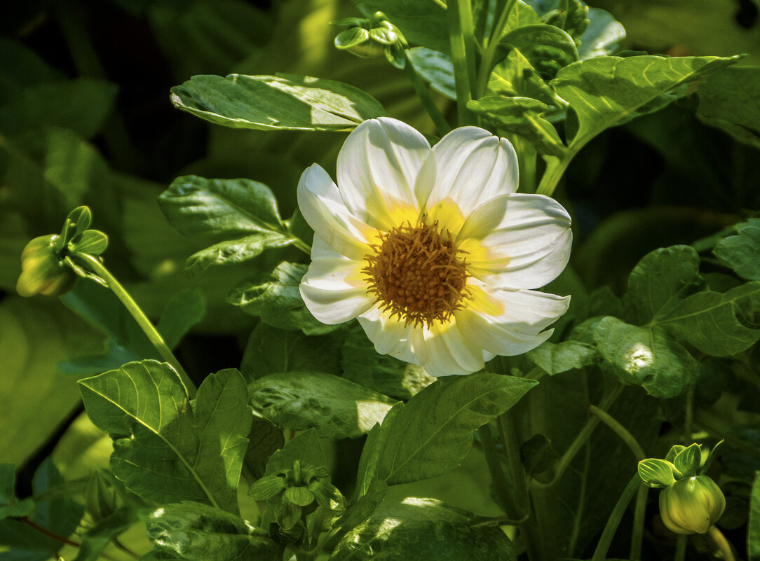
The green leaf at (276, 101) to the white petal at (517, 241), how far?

8.2 centimetres

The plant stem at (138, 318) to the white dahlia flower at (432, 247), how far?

9.0 centimetres

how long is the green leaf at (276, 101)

6.2 centimetres

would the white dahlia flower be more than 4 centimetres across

Yes

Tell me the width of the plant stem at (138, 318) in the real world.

0.3 centimetres

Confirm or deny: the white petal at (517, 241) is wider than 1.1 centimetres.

Yes

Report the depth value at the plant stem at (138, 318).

33.6 centimetres

